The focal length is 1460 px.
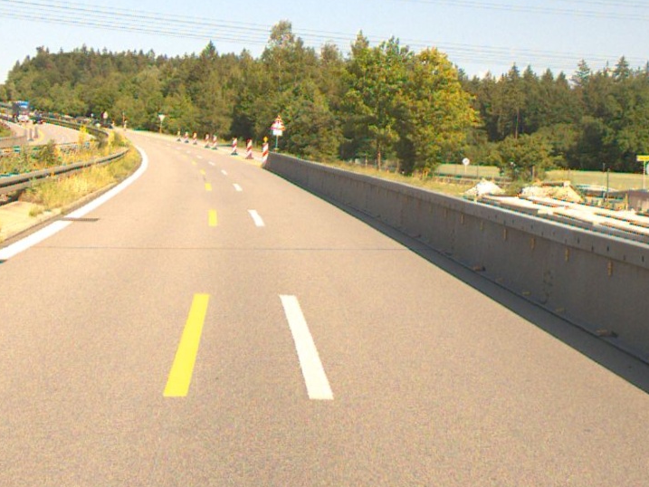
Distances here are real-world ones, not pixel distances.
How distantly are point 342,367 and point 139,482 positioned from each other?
11.5 feet

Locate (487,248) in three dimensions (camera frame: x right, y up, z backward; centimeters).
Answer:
(197, -5, -1780)

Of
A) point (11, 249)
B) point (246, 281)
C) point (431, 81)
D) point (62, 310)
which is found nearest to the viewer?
point (62, 310)

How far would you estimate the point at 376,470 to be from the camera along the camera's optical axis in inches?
275

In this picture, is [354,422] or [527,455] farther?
[354,422]

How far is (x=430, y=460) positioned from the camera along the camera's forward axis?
7.26 metres

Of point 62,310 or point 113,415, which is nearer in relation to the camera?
point 113,415

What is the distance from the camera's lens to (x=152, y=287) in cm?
1536

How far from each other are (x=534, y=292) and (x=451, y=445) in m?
7.59

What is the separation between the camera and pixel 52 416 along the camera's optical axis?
8.18 meters

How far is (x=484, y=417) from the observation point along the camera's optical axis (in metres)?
8.41

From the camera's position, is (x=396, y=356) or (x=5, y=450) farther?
(x=396, y=356)

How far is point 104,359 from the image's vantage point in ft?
33.8

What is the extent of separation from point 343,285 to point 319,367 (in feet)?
18.5

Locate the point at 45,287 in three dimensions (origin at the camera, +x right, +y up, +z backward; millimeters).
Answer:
(-2926, -438, -15296)

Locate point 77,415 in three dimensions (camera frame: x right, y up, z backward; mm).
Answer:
(-1390, -923, -8241)

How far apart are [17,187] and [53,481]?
22.2 metres

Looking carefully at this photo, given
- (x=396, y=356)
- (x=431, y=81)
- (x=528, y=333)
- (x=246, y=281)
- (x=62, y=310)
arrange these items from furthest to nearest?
(x=431, y=81) → (x=246, y=281) → (x=62, y=310) → (x=528, y=333) → (x=396, y=356)

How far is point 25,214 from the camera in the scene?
2679 centimetres

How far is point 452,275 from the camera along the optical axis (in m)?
17.1

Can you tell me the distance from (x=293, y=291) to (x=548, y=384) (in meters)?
5.88

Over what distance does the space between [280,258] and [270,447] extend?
39.2ft

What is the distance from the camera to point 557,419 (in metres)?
8.26
